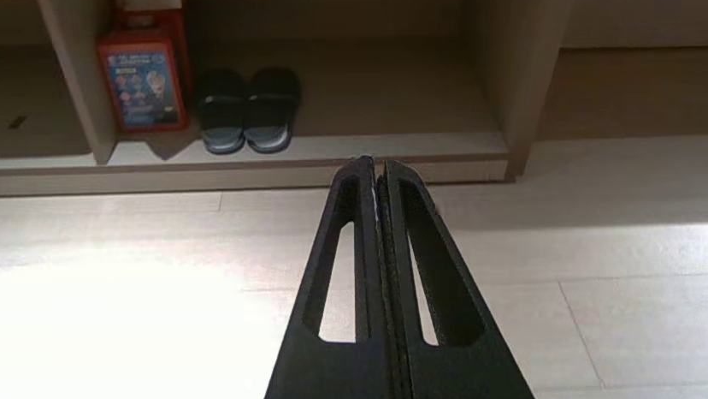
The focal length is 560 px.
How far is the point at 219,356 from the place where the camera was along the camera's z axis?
83.8 cm

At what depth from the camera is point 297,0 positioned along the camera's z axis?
136.4 centimetres

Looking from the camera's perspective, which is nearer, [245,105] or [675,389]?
[675,389]

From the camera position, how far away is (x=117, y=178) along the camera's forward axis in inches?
41.93

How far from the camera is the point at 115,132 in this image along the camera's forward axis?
1089 mm

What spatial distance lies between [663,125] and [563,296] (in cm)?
61.0

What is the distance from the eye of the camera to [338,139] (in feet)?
3.694

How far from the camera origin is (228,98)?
1.150 m

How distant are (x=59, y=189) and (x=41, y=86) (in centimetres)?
31.1

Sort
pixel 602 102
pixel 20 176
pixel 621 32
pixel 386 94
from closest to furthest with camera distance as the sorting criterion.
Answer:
1. pixel 20 176
2. pixel 386 94
3. pixel 602 102
4. pixel 621 32

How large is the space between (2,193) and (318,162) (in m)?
0.633

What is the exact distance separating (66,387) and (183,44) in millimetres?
663

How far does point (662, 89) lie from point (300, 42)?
91.0 centimetres

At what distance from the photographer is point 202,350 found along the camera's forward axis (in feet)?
2.771

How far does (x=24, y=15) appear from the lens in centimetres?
132.3

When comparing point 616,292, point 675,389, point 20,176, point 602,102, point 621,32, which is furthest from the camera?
point 621,32

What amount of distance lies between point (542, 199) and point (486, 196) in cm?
10.9

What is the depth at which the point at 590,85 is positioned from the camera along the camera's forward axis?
1425 mm

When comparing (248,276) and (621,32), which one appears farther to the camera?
(621,32)

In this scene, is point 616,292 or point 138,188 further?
point 138,188

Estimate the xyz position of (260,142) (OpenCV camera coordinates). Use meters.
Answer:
(-0.181, -0.111, 1.069)

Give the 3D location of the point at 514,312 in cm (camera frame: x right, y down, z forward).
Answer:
(25.9, 18.2, 91.7)

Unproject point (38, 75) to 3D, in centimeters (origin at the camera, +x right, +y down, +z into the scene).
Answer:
(-73.8, -29.1, 126.4)
